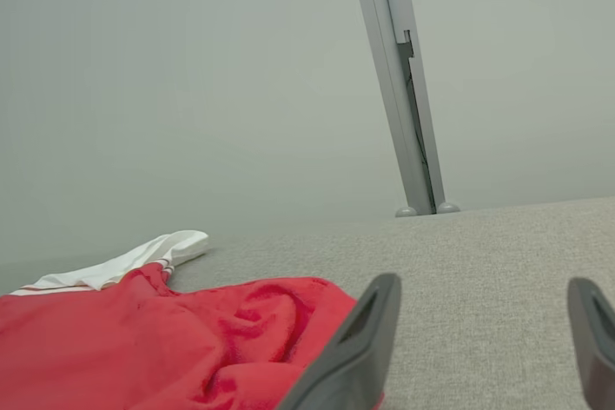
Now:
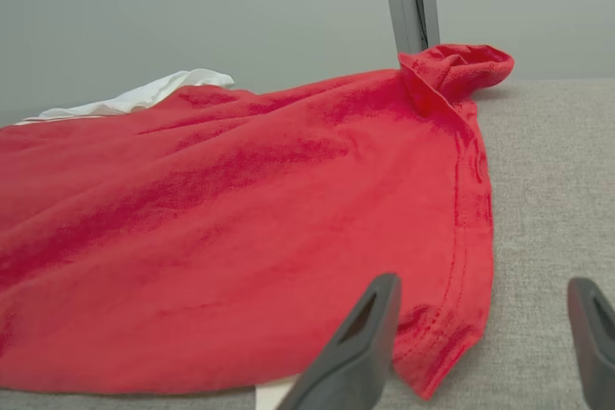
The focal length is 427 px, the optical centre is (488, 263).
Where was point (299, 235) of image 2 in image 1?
hidden
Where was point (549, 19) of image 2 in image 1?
[533, 132]
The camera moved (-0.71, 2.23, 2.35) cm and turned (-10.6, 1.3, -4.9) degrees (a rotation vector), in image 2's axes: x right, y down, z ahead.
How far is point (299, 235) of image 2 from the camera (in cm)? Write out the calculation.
Same point in image 1: hidden, so can't triangulate
Estimated depth ≈ 19.1 cm
